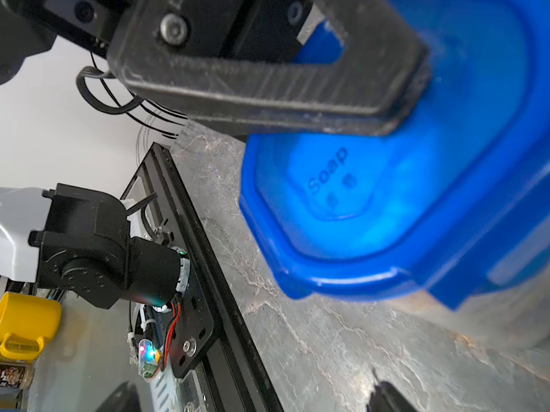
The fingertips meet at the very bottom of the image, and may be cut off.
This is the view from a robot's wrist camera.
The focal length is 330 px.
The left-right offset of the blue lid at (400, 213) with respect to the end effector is 3 cm right.
